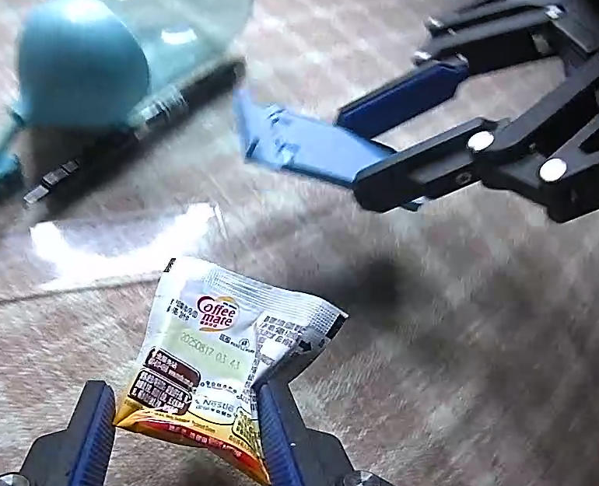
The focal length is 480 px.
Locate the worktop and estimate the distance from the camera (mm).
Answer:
(429, 402), 203 mm

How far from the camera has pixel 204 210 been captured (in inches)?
8.45

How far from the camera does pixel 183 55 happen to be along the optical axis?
224mm

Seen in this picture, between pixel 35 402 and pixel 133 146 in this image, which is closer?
pixel 35 402

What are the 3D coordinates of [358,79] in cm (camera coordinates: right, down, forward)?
(4.2, -10.6, 30.1)

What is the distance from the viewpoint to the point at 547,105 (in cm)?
15.1

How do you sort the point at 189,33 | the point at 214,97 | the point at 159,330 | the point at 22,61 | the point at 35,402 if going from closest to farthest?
1. the point at 159,330
2. the point at 35,402
3. the point at 22,61
4. the point at 189,33
5. the point at 214,97

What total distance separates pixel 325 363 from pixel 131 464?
0.290ft

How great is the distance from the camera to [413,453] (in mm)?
189

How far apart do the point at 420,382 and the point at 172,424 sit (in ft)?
0.41

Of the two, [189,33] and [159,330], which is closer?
[159,330]

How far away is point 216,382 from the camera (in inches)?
5.06

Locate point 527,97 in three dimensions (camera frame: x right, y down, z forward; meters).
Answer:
(0.207, -0.125, 0.375)

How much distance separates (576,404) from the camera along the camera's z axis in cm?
23.2

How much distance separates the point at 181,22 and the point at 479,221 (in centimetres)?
19.6

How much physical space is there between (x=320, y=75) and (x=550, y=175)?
18.7 centimetres

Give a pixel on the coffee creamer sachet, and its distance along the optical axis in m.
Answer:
[230,364], 0.131 m

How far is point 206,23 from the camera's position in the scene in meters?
0.23

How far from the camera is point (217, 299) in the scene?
0.13 metres
